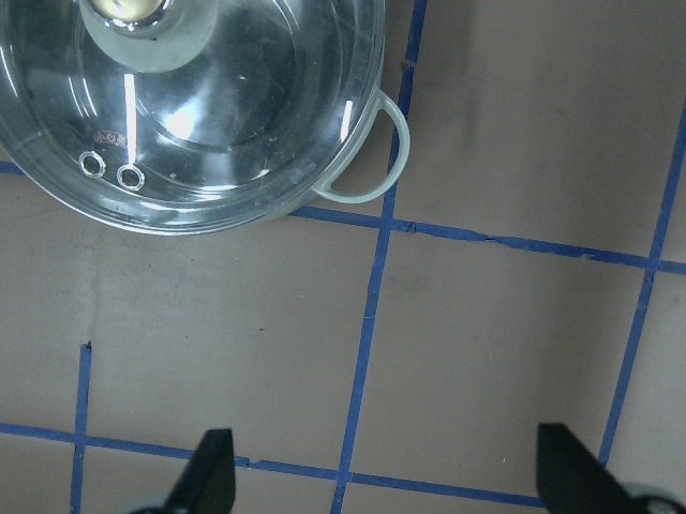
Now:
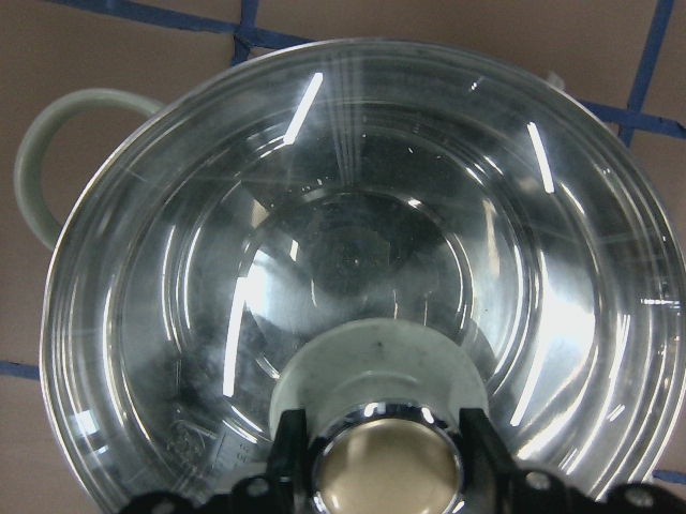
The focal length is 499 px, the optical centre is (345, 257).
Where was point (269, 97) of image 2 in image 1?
out of view
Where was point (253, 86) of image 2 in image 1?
out of view
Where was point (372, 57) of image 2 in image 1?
out of view
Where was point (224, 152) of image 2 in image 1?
out of view
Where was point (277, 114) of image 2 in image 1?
out of view
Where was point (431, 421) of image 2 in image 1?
out of view
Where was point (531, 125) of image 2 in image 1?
out of view
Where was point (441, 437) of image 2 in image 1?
out of view
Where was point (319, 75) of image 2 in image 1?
out of view
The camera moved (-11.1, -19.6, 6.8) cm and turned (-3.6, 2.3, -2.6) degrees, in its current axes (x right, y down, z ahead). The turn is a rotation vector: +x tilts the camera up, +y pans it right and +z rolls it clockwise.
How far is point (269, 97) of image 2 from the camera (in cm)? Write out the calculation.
Match in image 1: out of view, so can't triangulate
Estimated depth ~ 18.7 cm
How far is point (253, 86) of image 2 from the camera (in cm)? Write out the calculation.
Match in image 1: out of view, so can't triangulate
Estimated depth ~ 18.1 cm
